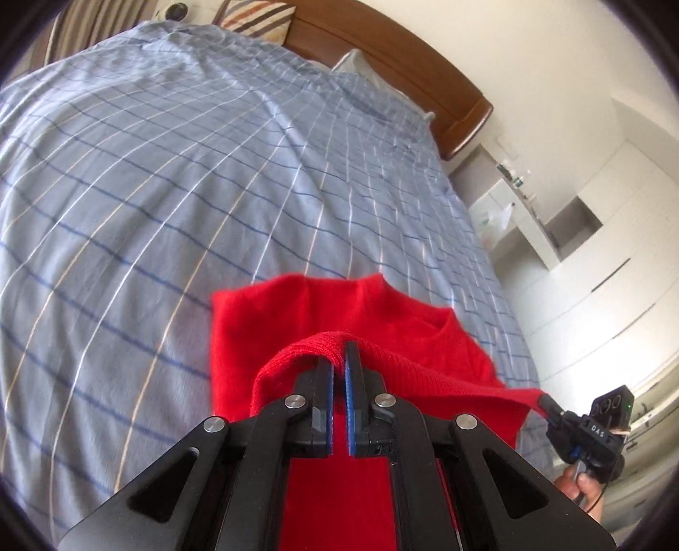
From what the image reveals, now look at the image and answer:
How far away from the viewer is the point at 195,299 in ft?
0.569

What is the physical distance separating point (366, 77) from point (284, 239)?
1342 mm

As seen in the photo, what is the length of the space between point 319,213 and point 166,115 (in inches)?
10.38

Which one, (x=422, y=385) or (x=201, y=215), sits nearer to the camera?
(x=422, y=385)

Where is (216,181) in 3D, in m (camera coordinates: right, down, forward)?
(-0.130, -0.109, 0.249)

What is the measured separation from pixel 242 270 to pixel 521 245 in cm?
281.4

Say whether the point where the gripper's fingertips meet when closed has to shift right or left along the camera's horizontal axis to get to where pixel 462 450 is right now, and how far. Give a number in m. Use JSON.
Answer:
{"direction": "right", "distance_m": 0.035}

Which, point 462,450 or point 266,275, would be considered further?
point 266,275

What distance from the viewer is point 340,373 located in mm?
105

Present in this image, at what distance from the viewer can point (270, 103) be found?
1.563 feet

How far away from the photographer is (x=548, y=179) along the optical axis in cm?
166.1

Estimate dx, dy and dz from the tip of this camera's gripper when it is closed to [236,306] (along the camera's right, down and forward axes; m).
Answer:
(-0.071, -0.017, 0.048)

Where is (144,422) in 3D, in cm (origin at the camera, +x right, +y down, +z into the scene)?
(-11.6, 8.6, 11.0)

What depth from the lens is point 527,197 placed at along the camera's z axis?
1.836 metres

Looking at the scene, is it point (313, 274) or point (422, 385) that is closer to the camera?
point (422, 385)

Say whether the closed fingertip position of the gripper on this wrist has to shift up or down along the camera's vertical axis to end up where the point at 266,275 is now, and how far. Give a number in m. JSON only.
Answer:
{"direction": "up", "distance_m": 0.040}

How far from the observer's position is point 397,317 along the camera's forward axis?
0.266 metres

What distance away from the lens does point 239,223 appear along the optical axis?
0.238 m

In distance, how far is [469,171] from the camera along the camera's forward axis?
1.689 meters

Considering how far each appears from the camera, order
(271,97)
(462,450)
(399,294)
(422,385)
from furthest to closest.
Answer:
(271,97)
(399,294)
(422,385)
(462,450)

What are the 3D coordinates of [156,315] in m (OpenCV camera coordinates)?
(-0.125, 0.024, 0.151)

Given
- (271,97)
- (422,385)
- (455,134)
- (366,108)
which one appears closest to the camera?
(422,385)

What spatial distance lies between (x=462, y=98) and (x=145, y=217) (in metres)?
1.858

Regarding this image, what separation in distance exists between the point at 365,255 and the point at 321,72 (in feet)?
3.391

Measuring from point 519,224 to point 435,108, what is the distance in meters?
1.035

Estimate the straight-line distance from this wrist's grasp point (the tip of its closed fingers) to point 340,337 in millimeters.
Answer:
12

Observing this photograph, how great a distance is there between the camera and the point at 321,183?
1.227 ft
